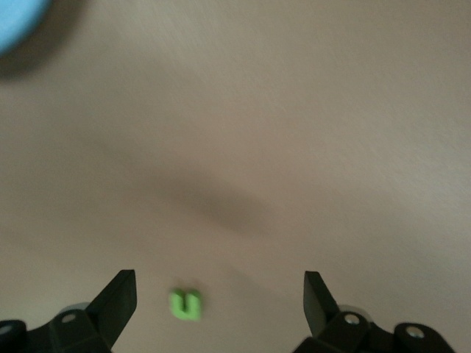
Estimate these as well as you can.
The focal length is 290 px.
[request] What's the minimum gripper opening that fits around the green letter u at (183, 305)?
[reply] 3 cm.
